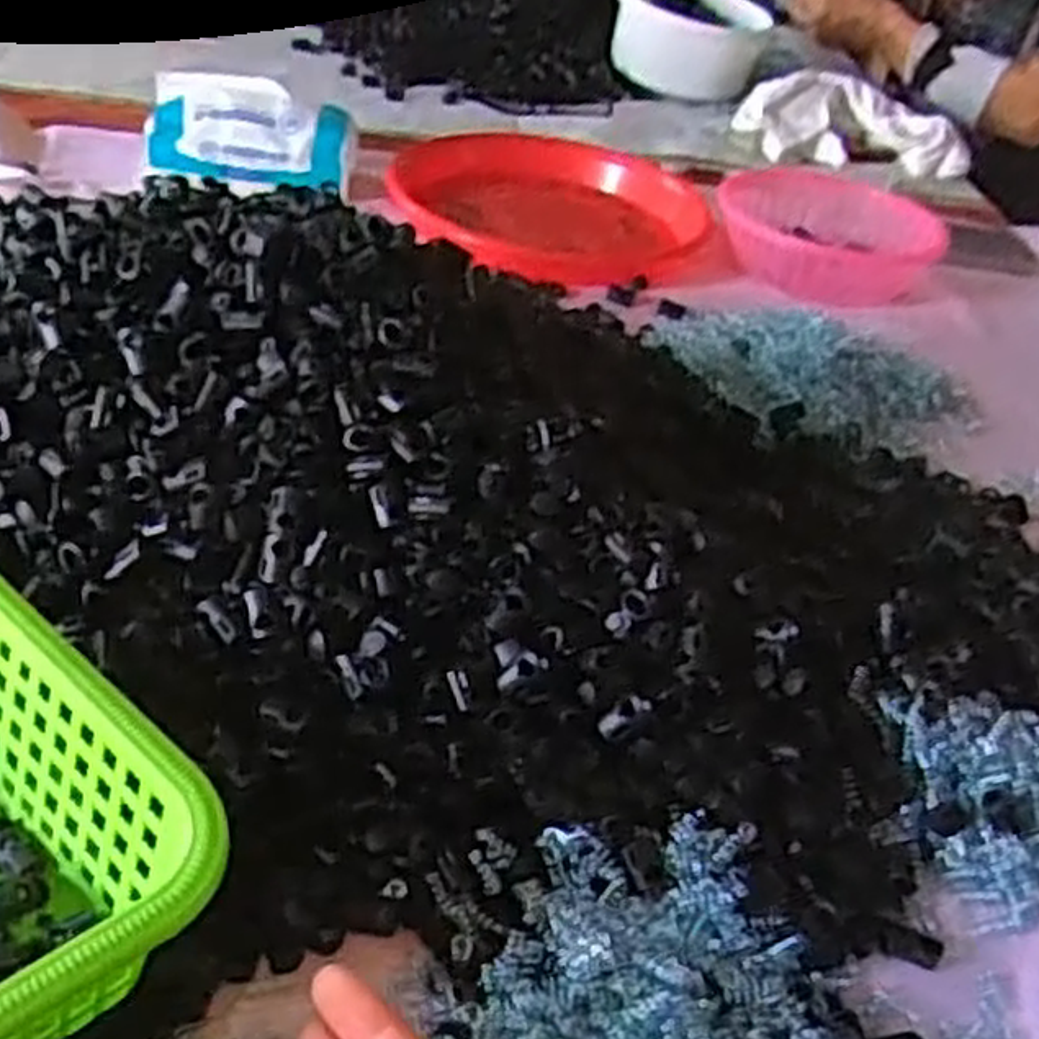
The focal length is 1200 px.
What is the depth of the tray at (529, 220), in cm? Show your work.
Endpoints: (384, 179), (707, 243)
Real span ≈ 26.3 cm
Span in the image = √((707 − 384)² + (243 − 179)²) = 329 px
Depth = focal length × real span ÷ span in the image = 1200 × 26.3 ÷ 329 = 95.9 cm
